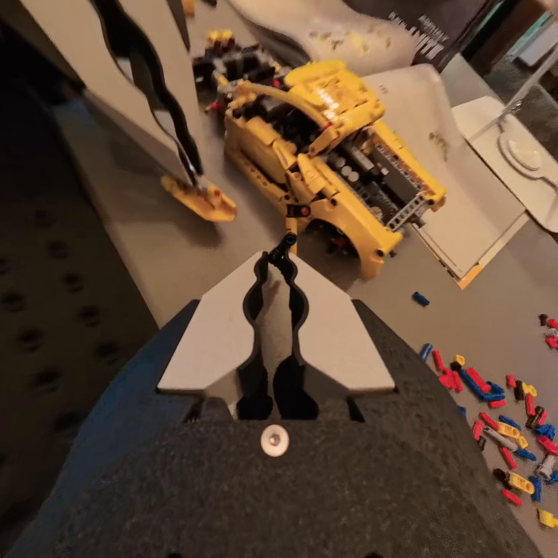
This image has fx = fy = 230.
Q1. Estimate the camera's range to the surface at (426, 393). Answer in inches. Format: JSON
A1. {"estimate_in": 2.4}

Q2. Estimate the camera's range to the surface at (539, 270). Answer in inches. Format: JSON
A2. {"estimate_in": 11.0}

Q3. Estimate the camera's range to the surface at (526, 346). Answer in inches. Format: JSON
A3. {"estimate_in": 9.1}

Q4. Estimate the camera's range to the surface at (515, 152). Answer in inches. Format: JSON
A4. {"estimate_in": 13.3}

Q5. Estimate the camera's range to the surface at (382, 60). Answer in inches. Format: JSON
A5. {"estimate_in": 11.5}

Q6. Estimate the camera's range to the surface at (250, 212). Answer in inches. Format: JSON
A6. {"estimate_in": 7.7}

